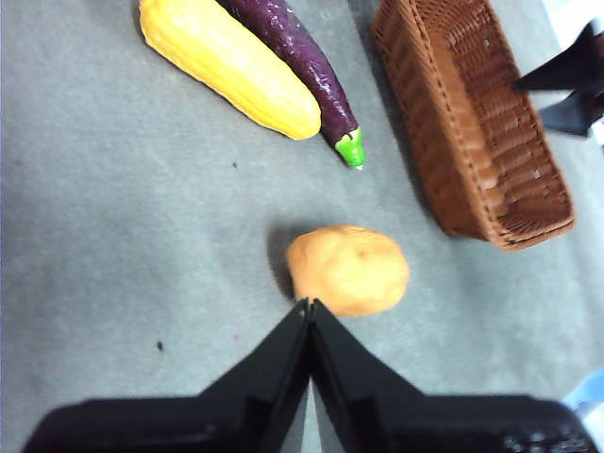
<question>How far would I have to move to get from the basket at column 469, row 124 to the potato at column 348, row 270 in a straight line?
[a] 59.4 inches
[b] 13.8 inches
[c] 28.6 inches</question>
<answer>[b]</answer>
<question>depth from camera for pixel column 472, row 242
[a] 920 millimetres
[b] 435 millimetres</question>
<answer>[b]</answer>
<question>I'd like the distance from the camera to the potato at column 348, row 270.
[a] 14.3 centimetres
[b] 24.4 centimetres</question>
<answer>[b]</answer>
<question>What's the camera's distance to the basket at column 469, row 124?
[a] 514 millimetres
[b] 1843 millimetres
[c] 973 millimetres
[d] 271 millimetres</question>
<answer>[a]</answer>
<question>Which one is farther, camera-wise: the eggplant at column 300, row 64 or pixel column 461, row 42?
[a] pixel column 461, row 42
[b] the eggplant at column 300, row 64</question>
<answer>[a]</answer>
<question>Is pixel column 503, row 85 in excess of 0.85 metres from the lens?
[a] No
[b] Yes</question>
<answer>[a]</answer>
